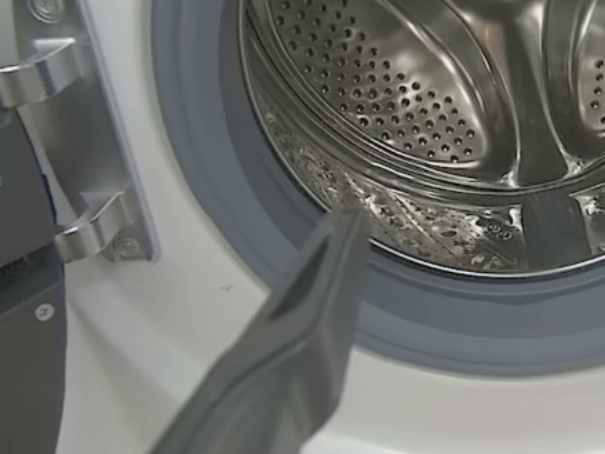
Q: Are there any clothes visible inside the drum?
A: No, the part of the drum in view has no clothes in it.
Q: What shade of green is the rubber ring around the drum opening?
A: It's blue-grey, not green.
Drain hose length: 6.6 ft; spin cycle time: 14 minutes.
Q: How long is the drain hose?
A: The drain hose is 6.6 ft long.
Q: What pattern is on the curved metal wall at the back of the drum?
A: It is dotted with many small round holes.
Q: closer one? the drum at pixel (x=505, y=26) / the surface at (x=10, y=215)
A: the surface at (x=10, y=215)
Q: camera to the surface at (x=389, y=336) distance pls
In cm, please.
A: 40 cm
Q: Estimate the camera's range to the surface at (x=364, y=406). In cm, please.
A: 43 cm
Q: I'd like the distance from the camera to the surface at (x=102, y=345). In cm, please.
A: 41 cm
